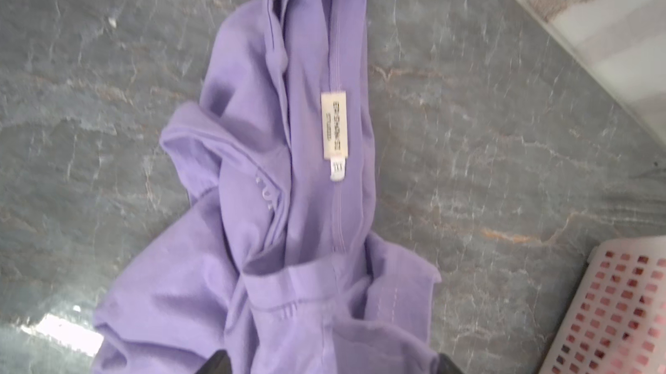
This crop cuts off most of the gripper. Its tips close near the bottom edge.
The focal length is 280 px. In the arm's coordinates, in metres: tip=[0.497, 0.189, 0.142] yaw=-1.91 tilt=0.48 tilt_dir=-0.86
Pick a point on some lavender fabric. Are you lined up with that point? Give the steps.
Lavender fabric: pixel (270, 278)
Spot straight below the gripper: (301, 306)
Gap right in the picture ≈ -0.017 m
Gap up in the picture ≈ 0.014 m
Picture right, in the arm's axes = (cos(yaw), sin(yaw)) = (cos(-1.91), sin(-1.91)) = (-0.333, -0.943)
Picture up, in the arm's axes = (-sin(yaw), cos(yaw)) = (0.943, -0.333)
Move = gap right · picture right + gap up · picture up = -0.017 · (-0.333, -0.943) + 0.014 · (0.943, -0.333) = (0.019, 0.011) m
New position = tip + move = (0.497, 0.189) + (0.019, 0.011) = (0.516, 0.200) m
Distance to move = √(0.019² + 0.011²) = 0.022 m
Lined up (within 0.02 m)? 0.022 ≥ 0.02, so no
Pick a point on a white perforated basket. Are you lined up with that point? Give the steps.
White perforated basket: pixel (625, 363)
Spot straight below the gripper: (301, 306)
Gap right in the picture ≈ 0.255 m
Gap up in the picture ≈ -0.065 m
Picture right, in the arm's axes = (cos(yaw), sin(yaw)) = (cos(-1.91), sin(-1.91)) = (-0.333, -0.943)
Picture up, in the arm's axes = (-sin(yaw), cos(yaw)) = (0.943, -0.333)
Move = gap right · picture right + gap up · picture up = 0.255 · (-0.333, -0.943) + (-0.065) · (0.943, -0.333) = (-0.146, -0.219) m
New position = tip + move = (0.497, 0.189) + (-0.146, -0.219) = (0.351, -0.030) m
Distance to move = √((-0.146)² + (-0.219)²) = 0.263 m
Lined up (within 0.02 m)? 0.263 ≥ 0.02, so no
